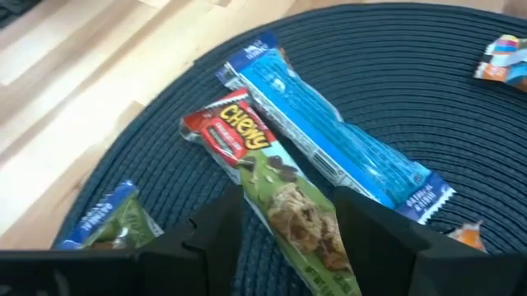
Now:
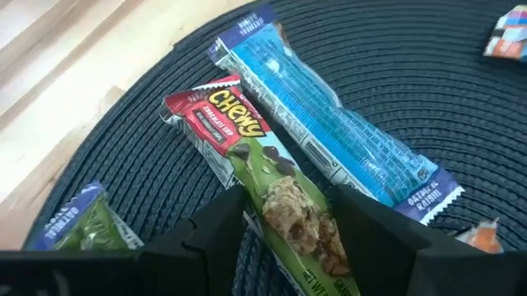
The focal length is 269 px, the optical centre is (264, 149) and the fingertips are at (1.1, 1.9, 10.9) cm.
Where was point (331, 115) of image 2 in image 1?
[335, 129]
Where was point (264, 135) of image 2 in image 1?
[269, 145]
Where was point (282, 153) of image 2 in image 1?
[286, 161]
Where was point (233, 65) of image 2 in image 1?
[242, 86]
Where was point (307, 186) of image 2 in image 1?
[309, 191]
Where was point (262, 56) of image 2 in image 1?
[268, 77]
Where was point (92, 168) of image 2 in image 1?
[118, 171]
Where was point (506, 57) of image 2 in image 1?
[493, 80]
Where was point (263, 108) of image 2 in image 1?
[272, 123]
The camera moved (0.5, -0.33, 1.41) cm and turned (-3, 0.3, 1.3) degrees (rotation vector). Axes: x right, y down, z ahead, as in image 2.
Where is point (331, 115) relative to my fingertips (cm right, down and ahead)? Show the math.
In image 1: (335, 129)
Lens distortion: small
Without the rotation = (335, 129) rotated by (3, -0.3, -1.3) degrees = (333, 113)
Shift in x = 333 − 331 = 2 px, too small to triangulate
Estimated depth ≈ 11.9 cm
Right of the camera = (x − centre x) × depth / focal length = (331 − 264) × 11.9 / 269 = 3.0 cm
Down from the camera = (y − centre y) × depth / focal length = (115 − 149) × 11.9 / 269 = -1.5 cm
Offset = (right, down, depth) − fingertips = (3.0, -1.5, 11.9) − (1.1, 1.9, 10.9) = (1.9, -3.4, 1.0) cm
If I closed now, would that point be between the fingertips? no
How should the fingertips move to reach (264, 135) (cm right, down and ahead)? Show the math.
In image 1: (269, 145)
Lens distortion: small
Without the rotation = (269, 145) rotated by (3, -0.3, -1.3) degrees = (267, 131)
Shift in y = 131 − 135 = -4 px, too small to triangulate
Estimated depth ≈ 11.4 cm
Right of the camera = (x − centre x) × depth / focal length = (264 − 264) × 11.4 / 269 = 0.0 cm
Down from the camera = (y − centre y) × depth / focal length = (135 − 149) × 11.4 / 269 = -0.6 cm
Offset = (right, down, depth) − fingertips = (0.0, -0.6, 11.4) − (1.1, 1.9, 10.9) = (-1.1, -2.5, 0.5) cm
If I closed now, would that point be between the fingertips? no
